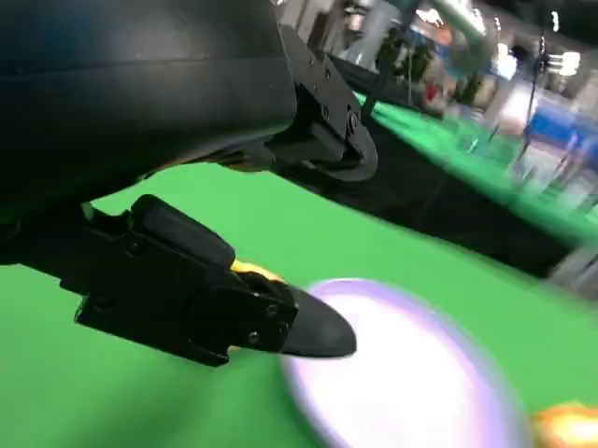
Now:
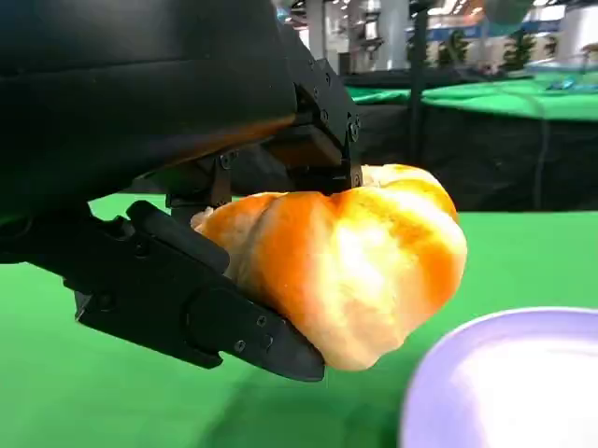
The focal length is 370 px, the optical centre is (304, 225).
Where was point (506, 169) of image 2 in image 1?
[409, 191]
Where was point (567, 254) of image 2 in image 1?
[413, 264]
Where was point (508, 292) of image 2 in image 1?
[368, 275]
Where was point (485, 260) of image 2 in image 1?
[363, 252]
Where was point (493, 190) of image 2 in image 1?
[394, 203]
